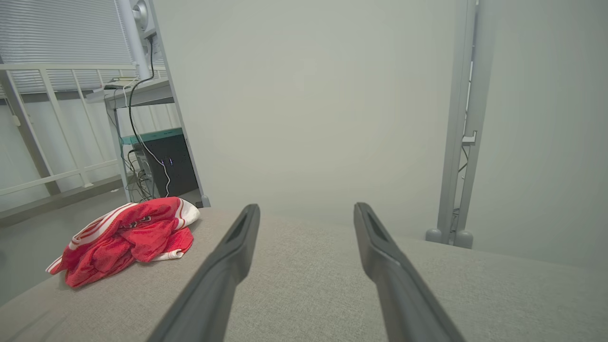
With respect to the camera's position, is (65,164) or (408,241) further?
(65,164)

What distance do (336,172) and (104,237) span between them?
54.9cm

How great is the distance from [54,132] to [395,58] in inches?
84.86

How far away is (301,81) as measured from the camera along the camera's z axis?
0.669 metres

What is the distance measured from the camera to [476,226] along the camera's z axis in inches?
22.61

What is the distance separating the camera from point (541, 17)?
403 millimetres

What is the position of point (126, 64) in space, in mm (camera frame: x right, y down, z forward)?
(-1353, -797, 1732)

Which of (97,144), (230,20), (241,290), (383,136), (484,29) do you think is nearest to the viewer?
(241,290)

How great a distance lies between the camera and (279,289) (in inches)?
11.66

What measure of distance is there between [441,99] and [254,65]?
532 mm

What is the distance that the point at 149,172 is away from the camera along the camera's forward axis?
1330mm

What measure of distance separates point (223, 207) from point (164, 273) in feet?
2.247

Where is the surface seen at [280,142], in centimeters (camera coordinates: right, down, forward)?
(-7.6, -8.9, 76.9)

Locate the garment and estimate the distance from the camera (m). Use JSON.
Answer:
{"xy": [128, 237], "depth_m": 0.379}

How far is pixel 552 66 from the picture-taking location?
41.6cm

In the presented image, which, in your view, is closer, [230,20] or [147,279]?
[147,279]

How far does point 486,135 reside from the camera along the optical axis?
50.6 cm

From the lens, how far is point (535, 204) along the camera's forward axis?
49.5 centimetres
